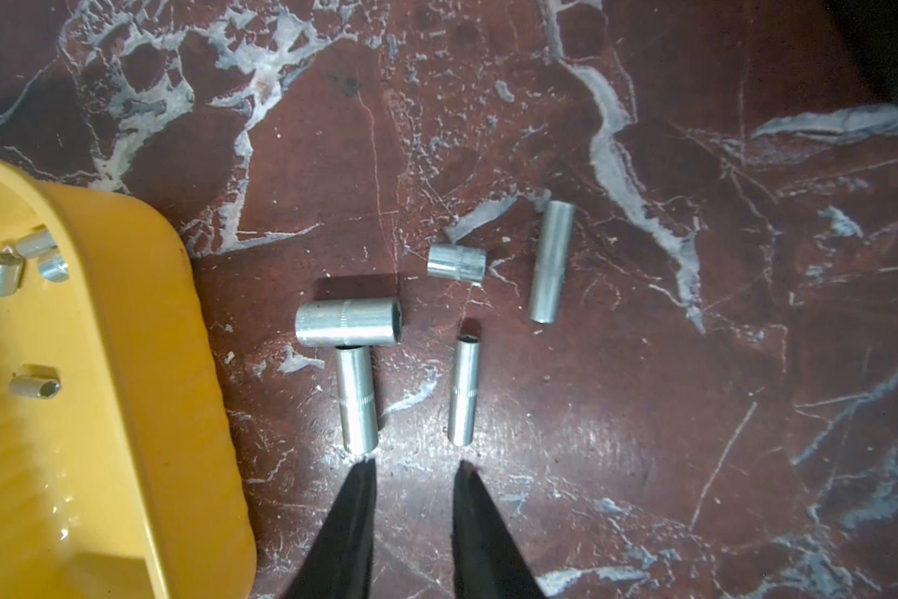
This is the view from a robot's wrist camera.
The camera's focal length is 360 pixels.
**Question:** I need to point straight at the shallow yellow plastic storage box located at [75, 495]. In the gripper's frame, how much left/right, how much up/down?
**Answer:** left 20.9 centimetres, then down 12.9 centimetres

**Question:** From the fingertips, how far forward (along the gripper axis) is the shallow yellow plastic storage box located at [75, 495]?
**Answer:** 8.0 centimetres

